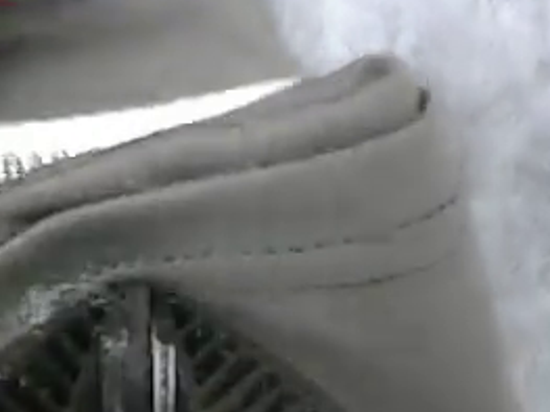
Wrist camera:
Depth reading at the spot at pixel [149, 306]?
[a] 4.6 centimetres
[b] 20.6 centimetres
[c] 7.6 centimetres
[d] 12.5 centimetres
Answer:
d
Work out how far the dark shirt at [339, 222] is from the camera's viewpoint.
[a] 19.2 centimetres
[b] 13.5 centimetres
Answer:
b
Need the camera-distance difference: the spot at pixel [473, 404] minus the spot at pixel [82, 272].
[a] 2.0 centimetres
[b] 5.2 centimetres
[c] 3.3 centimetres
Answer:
a
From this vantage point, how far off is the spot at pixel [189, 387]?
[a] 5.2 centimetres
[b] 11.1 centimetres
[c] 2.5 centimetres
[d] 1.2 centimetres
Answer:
b
